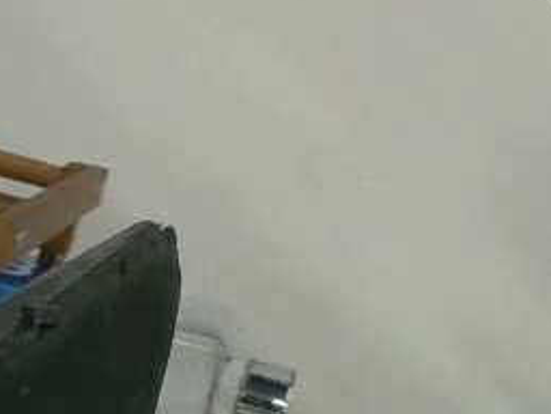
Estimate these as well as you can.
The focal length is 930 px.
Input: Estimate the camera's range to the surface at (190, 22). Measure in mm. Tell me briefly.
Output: Measured from the camera, the surface at (190, 22) is 776 mm away.
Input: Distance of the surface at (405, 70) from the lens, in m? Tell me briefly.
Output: The camera is separated from the surface at (405, 70) by 0.777 m.
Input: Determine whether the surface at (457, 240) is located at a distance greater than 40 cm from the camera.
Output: yes
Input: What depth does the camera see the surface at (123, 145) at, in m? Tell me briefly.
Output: The distance from the camera to the surface at (123, 145) is 0.697 m.
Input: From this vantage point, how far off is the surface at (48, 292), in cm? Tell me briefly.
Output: The estimated depth of the surface at (48, 292) from the camera is 11.8 cm.
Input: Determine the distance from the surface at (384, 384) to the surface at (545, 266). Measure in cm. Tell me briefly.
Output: Measured in 3D, the distance from the surface at (384, 384) to the surface at (545, 266) is 16.1 cm.
